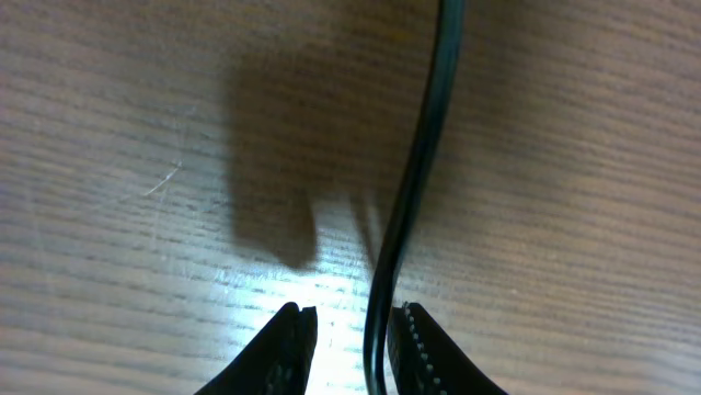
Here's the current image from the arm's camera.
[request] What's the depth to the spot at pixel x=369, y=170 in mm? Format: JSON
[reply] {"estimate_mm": 101}
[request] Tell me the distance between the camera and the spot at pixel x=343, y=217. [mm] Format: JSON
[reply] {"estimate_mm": 105}
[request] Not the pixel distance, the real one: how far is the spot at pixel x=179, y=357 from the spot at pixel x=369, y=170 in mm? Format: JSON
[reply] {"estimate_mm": 87}
